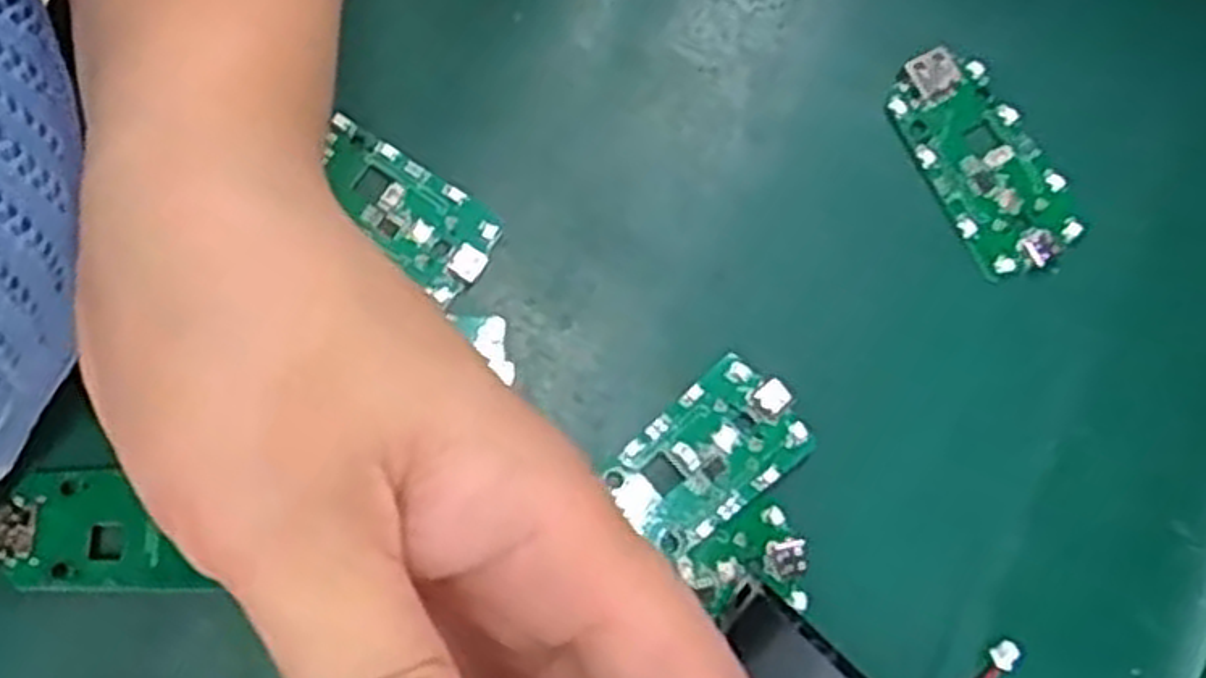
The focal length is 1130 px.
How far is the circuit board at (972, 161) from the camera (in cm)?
30.5
